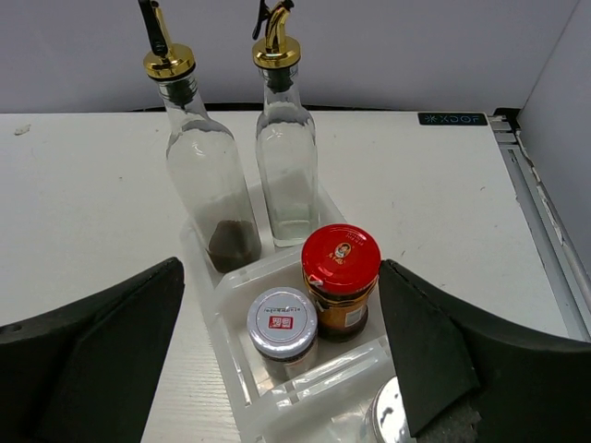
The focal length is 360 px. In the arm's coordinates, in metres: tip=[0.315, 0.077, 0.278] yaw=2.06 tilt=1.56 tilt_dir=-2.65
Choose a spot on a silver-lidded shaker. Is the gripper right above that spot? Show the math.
Silver-lidded shaker: at (283, 323)
Going straight down, the gripper lands at: (306, 388)
Gap right in the image ≈ -0.018 m
Gap up in the image ≈ 0.048 m
Image right, in the arm's axes = (cos(yaw), sin(yaw)) = (cos(2.06), sin(2.06)) = (-0.470, 0.883)
Image up, in the arm's axes = (-sin(yaw), cos(yaw)) = (-0.883, -0.470)
Move = gap right · image right + gap up · image up = -0.018 · (-0.470, 0.883) + 0.048 · (-0.883, -0.470) = (-0.034, -0.038) m
New position = tip + move = (0.315, 0.077) + (-0.034, -0.038) = (0.281, 0.039) m
Length of the move = √((-0.034)² + (-0.038)²) = 0.051 m
Lined up (within 0.02 m)? 0.051 ≥ 0.02, so no
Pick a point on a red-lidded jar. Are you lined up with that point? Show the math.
Red-lidded jar: at (341, 277)
Going straight down, the gripper lands at: (306, 388)
Gap right in the image ≈ 0.032 m
Gap up in the image ≈ 0.068 m
Image right, in the arm's axes = (cos(yaw), sin(yaw)) = (cos(2.06), sin(2.06)) = (-0.470, 0.883)
Image up, in the arm's axes = (-sin(yaw), cos(yaw)) = (-0.883, -0.470)
Move = gap right · image right + gap up · image up = 0.032 · (-0.470, 0.883) + 0.068 · (-0.883, -0.470) = (-0.075, -0.004) m
New position = tip + move = (0.315, 0.077) + (-0.075, -0.004) = (0.240, 0.073) m
Length of the move = √((-0.075)² + (-0.004)²) = 0.075 m
Lined up (within 0.02 m)? 0.075 ≥ 0.02, so no
